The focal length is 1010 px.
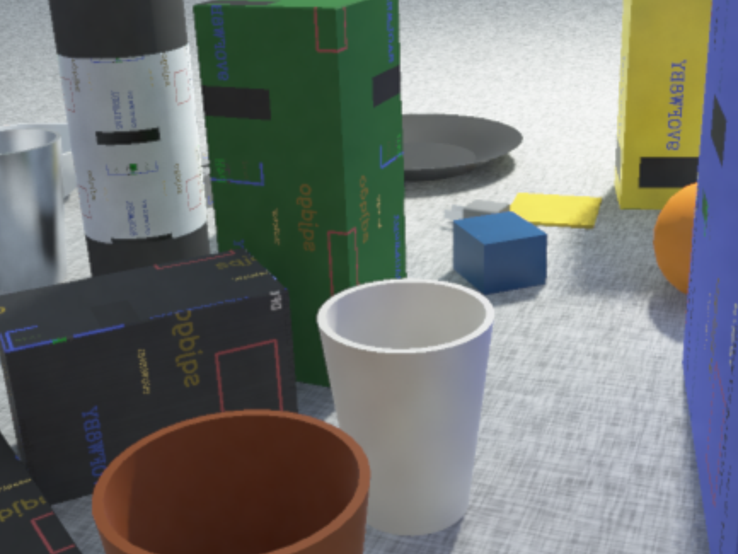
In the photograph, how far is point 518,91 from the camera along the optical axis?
1.13m

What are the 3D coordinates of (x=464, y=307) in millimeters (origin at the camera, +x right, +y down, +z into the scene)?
(38, 12, 406)

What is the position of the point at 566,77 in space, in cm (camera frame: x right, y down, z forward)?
(23.4, -23.6, 119.0)

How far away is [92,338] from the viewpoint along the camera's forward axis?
0.41m

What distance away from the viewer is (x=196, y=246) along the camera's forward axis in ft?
2.06

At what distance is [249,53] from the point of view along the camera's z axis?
0.46 metres

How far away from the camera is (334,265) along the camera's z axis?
0.48 m

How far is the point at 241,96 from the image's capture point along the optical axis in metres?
0.47

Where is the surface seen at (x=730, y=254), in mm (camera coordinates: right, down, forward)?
(129, -8, 358)

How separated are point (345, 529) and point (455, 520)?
15.6 centimetres

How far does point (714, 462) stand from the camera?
1.234 feet

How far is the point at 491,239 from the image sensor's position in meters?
0.61

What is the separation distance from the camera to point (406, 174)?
81.3 cm
